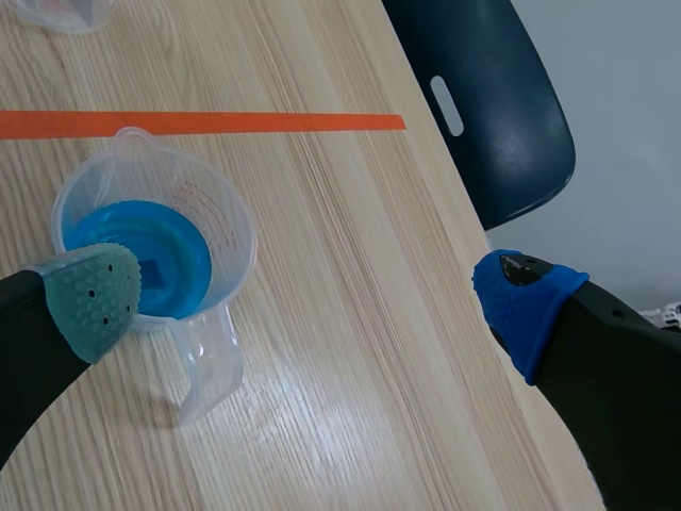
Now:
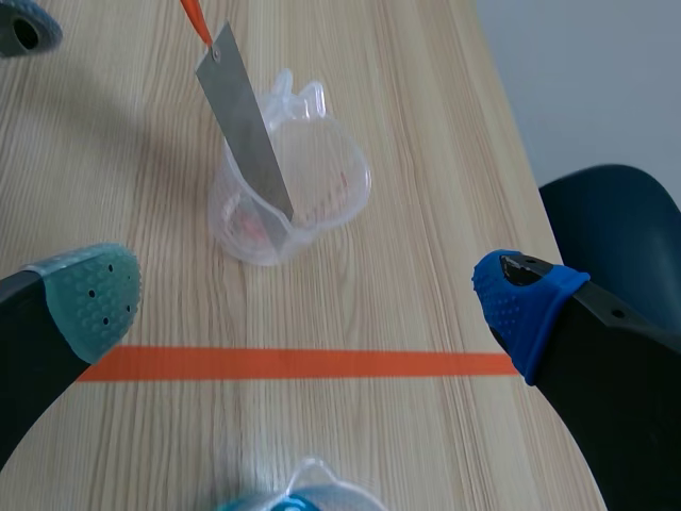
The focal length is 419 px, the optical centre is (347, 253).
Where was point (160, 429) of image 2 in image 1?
[5, 179]
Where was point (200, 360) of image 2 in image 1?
[29, 121]
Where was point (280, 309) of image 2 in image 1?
[106, 77]
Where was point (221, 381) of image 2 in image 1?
[59, 139]
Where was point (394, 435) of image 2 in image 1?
[248, 177]
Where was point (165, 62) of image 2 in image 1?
out of view
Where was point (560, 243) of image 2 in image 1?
[405, 35]
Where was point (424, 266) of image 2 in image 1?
[254, 40]
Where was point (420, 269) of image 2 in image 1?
[251, 43]
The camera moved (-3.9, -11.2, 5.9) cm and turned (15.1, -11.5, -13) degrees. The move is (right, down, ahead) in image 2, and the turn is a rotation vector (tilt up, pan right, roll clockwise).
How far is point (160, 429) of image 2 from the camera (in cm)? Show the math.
In image 1: (5, 179)
Lens distortion: too large to triangulate
Estimated depth ≈ 23.2 cm
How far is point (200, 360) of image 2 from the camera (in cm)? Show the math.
In image 1: (29, 121)
Lens distortion: small
With the camera's turn undone = (29, 121) rotated by (-15.1, 11.5, 13) degrees = (178, 195)
Parallax in y = 195 - 360 = -165 px
Pixels from centre = 195 - 253 = -58 px
Depth = (focal length × move down - pixels from centre × move ahead) / parallax = (419 × (-11.2) - (-58) × 5.9) / (-165) = (-4692.8 - (-342.2)) / (-165) = -4350.6 / (-165) = 26.4 cm
